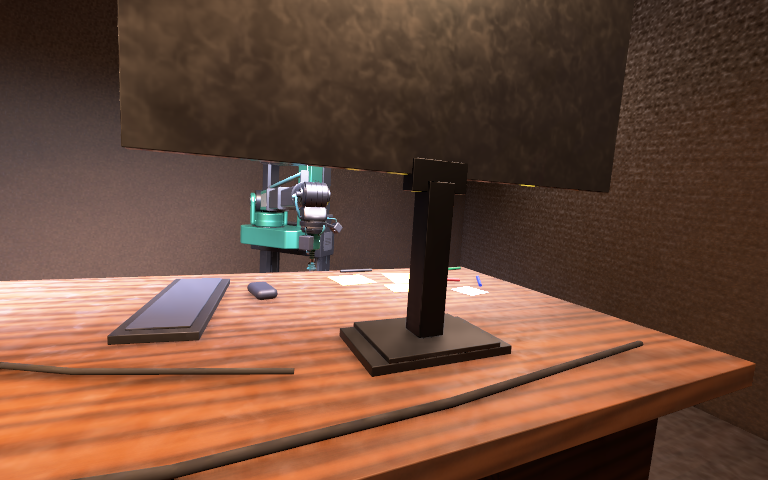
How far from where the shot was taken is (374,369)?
0.579 meters

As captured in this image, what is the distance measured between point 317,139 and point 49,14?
2.943 metres

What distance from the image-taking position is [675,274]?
6.636 ft

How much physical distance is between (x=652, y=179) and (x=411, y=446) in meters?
2.410

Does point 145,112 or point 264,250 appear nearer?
point 145,112

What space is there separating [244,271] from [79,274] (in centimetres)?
108.7

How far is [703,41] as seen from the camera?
1.911 meters

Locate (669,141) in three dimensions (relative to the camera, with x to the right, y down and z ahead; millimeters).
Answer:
(1654, -571, 2054)

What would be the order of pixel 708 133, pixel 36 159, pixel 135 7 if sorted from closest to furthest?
pixel 135 7 → pixel 708 133 → pixel 36 159

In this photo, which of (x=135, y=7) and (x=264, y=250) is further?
(x=264, y=250)

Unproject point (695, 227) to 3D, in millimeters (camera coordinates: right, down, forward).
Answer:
(1703, -68, 1938)

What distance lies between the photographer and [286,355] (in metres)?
0.640

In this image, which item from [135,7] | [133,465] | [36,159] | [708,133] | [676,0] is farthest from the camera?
[36,159]

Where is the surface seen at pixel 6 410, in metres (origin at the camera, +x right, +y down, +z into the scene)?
(-0.473, 0.214, 0.444)

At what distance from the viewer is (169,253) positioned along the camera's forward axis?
8.911ft

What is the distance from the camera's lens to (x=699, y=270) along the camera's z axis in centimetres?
192.1

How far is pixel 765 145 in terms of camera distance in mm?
1690

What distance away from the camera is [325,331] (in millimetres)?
763

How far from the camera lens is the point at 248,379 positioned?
0.551 m

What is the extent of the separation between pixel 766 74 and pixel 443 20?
205.5 cm

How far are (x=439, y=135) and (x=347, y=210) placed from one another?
8.648 feet

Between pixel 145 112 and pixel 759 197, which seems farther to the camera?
pixel 759 197

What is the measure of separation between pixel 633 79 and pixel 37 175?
3912 millimetres
